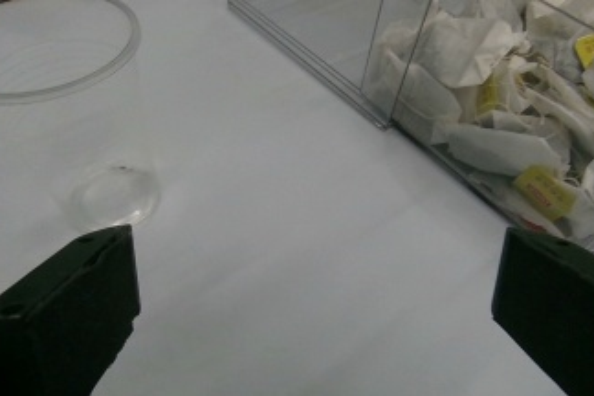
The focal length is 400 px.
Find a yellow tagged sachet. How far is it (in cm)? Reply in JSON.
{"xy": [545, 193], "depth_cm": 19.7}
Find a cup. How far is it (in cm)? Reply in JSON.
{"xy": [30, 57], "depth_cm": 16.0}
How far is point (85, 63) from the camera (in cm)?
17.0
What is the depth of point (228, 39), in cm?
31.2
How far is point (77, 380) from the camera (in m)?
0.070
